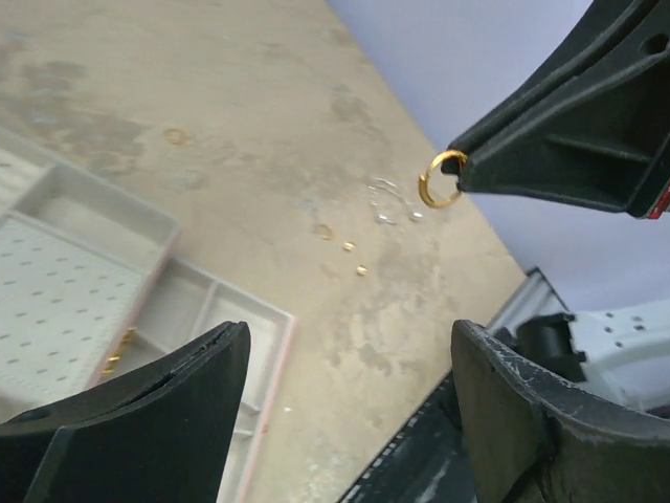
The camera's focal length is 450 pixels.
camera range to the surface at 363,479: 17.4 in.
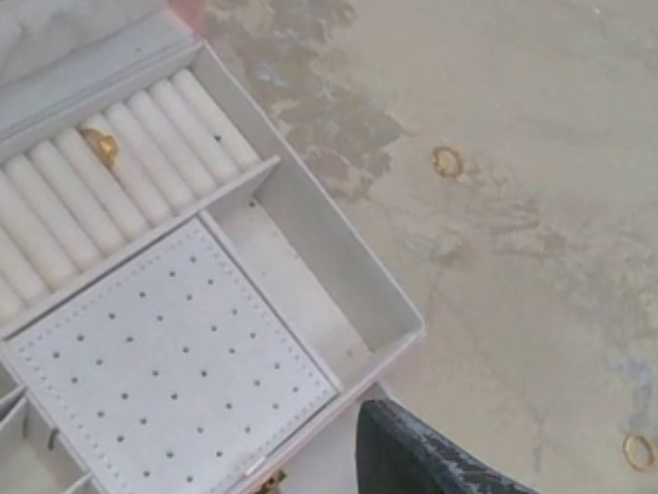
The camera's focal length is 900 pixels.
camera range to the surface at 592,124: 25.5 in.
